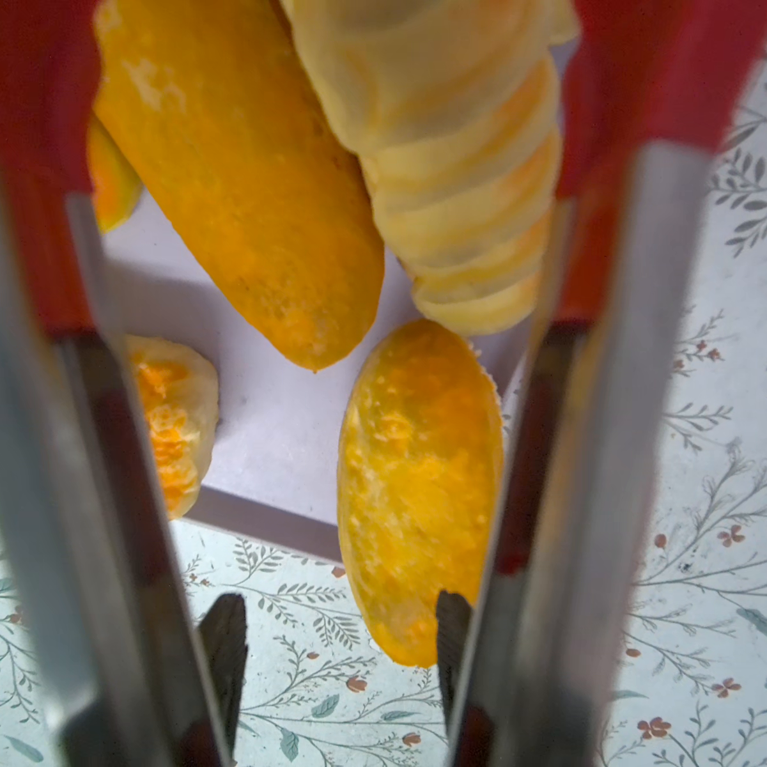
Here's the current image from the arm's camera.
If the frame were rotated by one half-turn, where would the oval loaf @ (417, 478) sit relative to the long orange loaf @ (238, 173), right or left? left
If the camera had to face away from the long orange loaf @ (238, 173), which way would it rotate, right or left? right
